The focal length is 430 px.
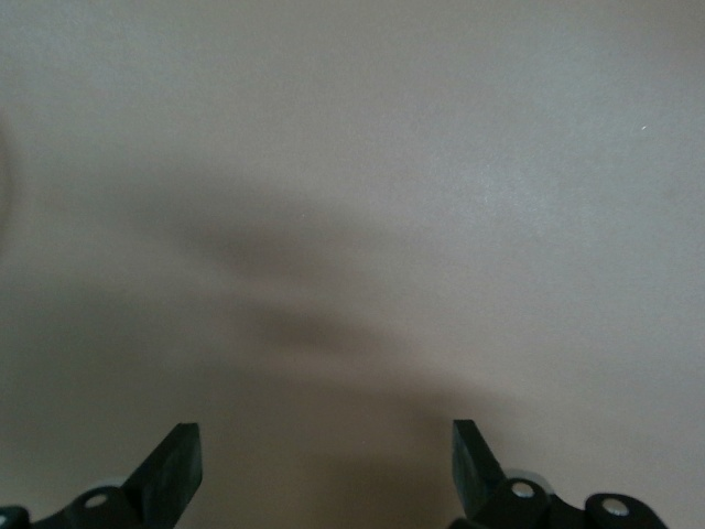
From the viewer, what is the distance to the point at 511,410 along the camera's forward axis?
277 millimetres

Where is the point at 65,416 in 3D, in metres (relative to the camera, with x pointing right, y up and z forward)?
(-0.200, -0.101, 0.292)

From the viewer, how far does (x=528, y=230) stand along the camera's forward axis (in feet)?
0.85

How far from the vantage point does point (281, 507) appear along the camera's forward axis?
29.6 cm

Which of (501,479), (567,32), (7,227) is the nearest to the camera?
(501,479)

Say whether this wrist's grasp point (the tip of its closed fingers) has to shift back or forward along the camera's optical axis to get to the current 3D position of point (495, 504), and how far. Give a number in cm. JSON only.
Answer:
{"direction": "back", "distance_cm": 6.5}

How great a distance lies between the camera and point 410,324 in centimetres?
27.1

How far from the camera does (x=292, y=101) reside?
0.25 meters

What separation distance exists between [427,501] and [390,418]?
0.220 ft

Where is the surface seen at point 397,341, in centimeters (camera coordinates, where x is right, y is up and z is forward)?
(2.6, -4.6, 27.3)

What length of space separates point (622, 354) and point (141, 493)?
274mm

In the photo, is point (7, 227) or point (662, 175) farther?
point (7, 227)

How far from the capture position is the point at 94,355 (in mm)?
284

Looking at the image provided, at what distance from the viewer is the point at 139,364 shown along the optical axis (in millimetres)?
283

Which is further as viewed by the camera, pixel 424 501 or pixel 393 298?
pixel 424 501

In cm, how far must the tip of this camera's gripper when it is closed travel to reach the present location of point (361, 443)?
13.4

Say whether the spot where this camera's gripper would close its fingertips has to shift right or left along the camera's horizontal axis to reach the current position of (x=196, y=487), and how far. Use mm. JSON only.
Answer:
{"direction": "left", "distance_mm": 45}

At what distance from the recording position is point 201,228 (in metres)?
0.27

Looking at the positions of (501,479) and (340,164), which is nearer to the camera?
(501,479)

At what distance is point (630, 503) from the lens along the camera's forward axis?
0.09m

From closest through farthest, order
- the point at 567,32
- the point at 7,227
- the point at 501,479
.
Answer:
the point at 501,479, the point at 567,32, the point at 7,227

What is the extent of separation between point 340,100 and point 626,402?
0.859ft

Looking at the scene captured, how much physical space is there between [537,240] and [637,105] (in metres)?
0.10

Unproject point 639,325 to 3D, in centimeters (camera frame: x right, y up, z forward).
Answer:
(17.7, -3.5, 26.5)

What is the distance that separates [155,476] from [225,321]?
6.45 inches

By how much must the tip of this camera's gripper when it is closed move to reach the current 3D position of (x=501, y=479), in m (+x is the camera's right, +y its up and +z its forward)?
(0.049, 0.006, -0.051)

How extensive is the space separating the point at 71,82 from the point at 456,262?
0.26m
